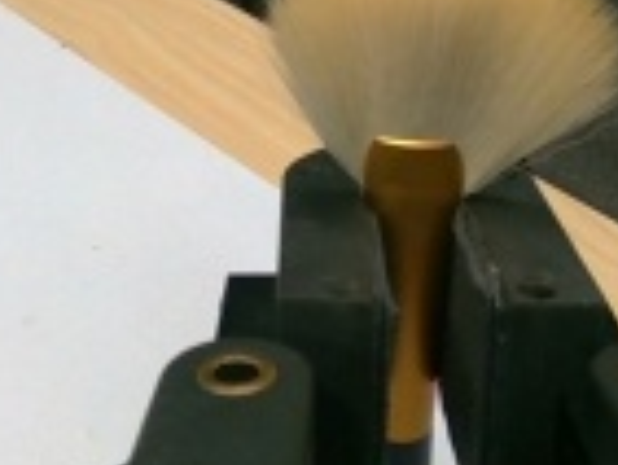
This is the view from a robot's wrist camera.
The depth of the spot at <361, 405> is 78 mm.
From the viewpoint of this photo, the spot at <352, 98> is 94 mm away.
The spot at <273, 76> appears at a camera distance of 462 mm.
When the spot at <216, 50> and the spot at <221, 212> are compared by distance to the camera, the closer is the spot at <221, 212>.
From the camera's viewpoint, the farther of the spot at <252, 418> and the spot at <81, 125> is the spot at <81, 125>.
The straight-line distance between the spot at <361, 405> and the spot at <252, 418> is 14 mm.
